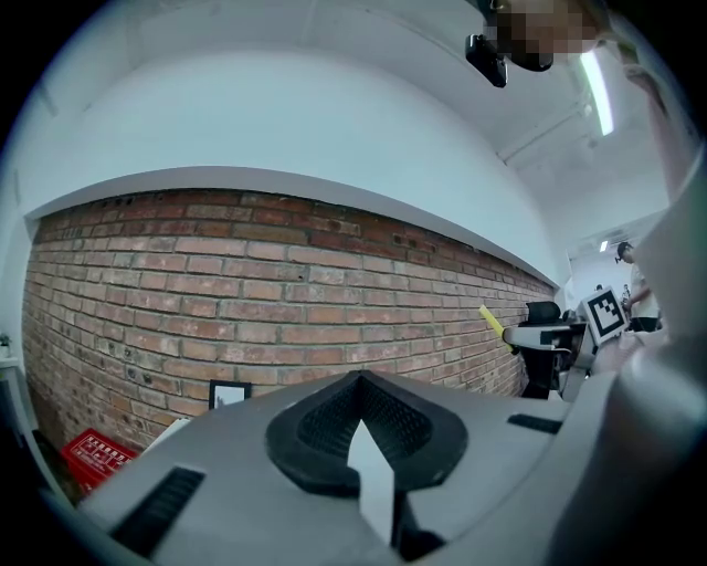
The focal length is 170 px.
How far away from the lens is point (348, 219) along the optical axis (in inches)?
21.96

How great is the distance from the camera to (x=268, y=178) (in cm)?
37.5

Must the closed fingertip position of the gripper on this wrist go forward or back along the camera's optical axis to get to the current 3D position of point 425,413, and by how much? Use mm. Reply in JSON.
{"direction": "back", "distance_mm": 56}

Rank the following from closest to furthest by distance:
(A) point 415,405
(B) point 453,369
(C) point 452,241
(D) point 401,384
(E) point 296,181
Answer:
(A) point 415,405, (D) point 401,384, (E) point 296,181, (B) point 453,369, (C) point 452,241

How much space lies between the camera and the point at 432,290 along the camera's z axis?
0.635m

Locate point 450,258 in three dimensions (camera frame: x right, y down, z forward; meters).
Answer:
(0.444, -0.123, 0.711)

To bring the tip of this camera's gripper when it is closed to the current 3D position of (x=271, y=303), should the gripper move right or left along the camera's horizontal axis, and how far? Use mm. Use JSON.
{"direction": "left", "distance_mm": 238}

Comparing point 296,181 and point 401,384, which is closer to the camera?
point 401,384

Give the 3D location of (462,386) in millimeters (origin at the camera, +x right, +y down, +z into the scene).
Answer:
(491, 467, 614)

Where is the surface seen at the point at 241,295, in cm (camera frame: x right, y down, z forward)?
(-30.9, 3.1, 40.3)

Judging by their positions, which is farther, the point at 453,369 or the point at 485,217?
the point at 485,217

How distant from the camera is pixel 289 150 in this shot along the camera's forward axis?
0.374 meters

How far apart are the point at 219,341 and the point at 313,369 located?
270 millimetres

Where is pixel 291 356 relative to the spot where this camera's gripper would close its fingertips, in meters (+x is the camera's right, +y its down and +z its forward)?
(-0.183, 0.145, 0.309)

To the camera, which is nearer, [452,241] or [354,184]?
[354,184]

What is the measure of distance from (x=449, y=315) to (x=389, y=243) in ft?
1.296

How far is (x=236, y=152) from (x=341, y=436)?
1.946 ft

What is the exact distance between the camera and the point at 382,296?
550mm

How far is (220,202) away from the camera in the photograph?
0.413 m

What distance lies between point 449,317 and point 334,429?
2.316ft

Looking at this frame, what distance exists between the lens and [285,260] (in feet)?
1.516

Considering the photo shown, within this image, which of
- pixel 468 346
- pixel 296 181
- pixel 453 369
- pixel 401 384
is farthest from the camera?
pixel 468 346

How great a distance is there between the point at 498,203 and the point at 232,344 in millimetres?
1464

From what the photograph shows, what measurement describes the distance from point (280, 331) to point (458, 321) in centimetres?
71.0

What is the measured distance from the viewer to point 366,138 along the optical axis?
1.585 feet

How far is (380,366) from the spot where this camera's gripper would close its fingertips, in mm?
451

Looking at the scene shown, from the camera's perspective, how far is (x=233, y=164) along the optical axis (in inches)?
12.34
